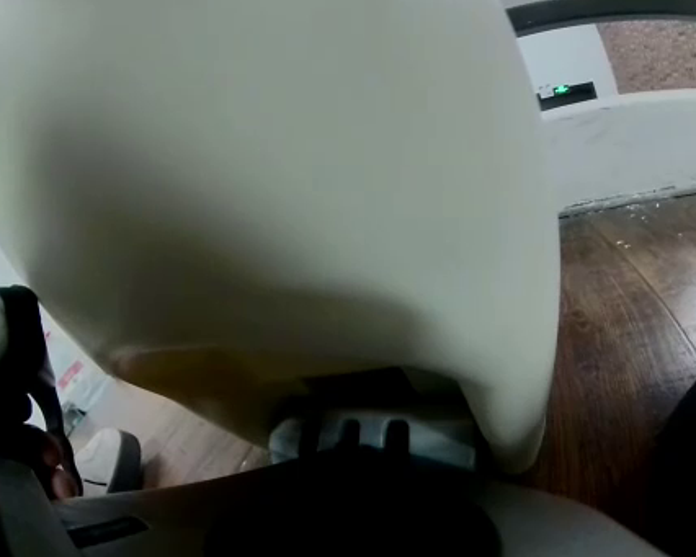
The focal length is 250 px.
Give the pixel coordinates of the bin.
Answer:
(252, 151)

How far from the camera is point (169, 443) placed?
0.786ft

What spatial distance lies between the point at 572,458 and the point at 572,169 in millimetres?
293

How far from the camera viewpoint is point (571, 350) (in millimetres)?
105

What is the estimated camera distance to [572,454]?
0.065 m

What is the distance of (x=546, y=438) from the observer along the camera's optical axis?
7.8cm

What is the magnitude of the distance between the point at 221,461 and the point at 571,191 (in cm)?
46.0

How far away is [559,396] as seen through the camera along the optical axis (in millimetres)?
90

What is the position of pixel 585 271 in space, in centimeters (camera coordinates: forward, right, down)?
(14.5, 18.1, -1.2)

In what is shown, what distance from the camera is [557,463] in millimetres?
66

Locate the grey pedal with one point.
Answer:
(365,433)

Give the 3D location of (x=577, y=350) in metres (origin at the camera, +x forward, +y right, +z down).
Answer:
(0.103, 0.129, 0.036)

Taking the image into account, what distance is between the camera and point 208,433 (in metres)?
0.218

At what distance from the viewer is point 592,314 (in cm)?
11.4
